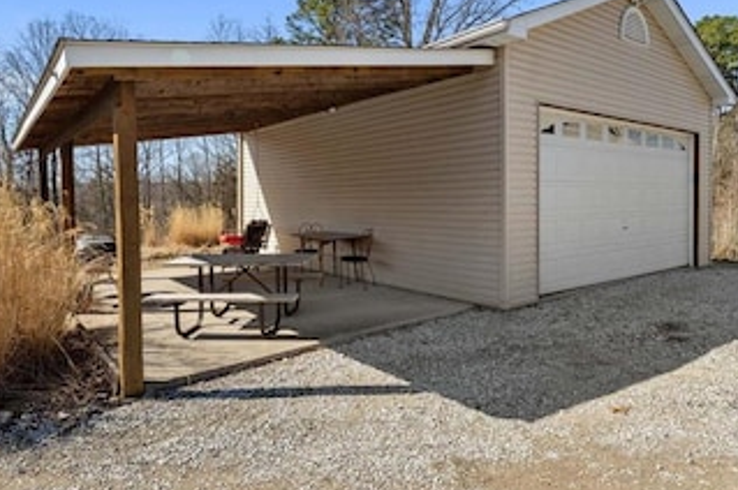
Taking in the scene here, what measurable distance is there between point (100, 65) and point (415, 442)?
3.07 m

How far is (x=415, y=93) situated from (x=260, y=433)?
502 centimetres

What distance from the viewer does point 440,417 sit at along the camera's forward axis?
154 inches

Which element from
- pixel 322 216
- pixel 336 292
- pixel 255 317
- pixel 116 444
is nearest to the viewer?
pixel 116 444

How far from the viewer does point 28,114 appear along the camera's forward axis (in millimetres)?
6766

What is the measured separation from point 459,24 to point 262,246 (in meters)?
13.3

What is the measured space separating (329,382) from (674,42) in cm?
801

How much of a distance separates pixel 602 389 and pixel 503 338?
4.59 ft

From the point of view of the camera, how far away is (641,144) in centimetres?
901

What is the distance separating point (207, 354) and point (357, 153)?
4361 millimetres

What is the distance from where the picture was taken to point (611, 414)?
3932mm

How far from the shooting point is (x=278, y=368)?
4.93 metres

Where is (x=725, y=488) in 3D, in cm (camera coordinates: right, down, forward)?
(171, 116, 298)

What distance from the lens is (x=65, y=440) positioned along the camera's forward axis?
367 centimetres

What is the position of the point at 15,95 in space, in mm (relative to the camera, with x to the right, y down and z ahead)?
(-11246, -4785, 19011)

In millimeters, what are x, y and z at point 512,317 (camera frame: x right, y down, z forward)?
(1528, 756, 6512)

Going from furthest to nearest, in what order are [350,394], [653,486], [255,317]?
[255,317]
[350,394]
[653,486]

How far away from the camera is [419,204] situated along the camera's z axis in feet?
25.4

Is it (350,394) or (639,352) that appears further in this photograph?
(639,352)

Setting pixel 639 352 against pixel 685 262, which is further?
pixel 685 262

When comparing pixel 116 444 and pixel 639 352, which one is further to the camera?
pixel 639 352

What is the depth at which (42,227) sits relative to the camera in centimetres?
499

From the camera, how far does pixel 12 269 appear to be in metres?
4.40
